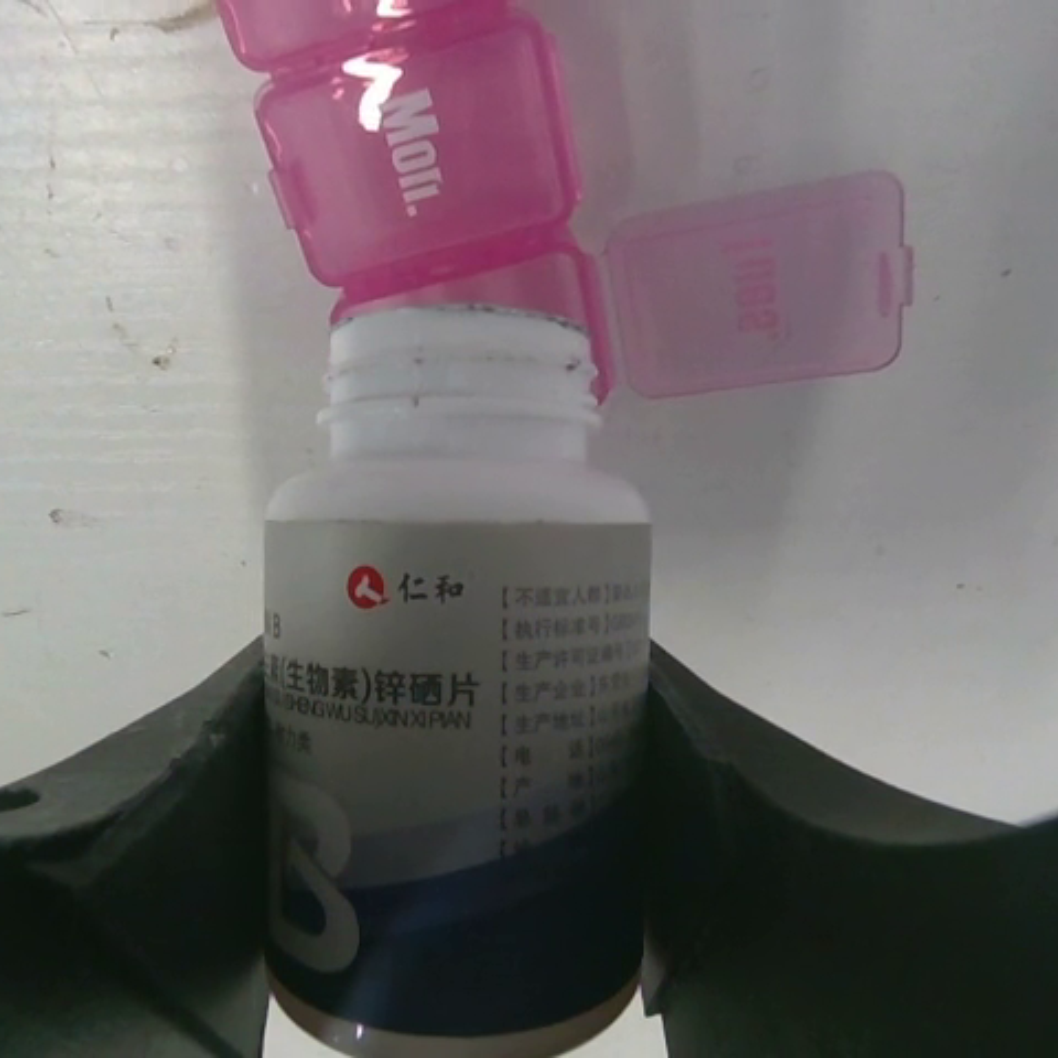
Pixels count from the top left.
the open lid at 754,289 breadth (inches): 1
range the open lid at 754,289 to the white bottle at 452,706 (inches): 3
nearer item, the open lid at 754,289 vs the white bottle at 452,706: white bottle
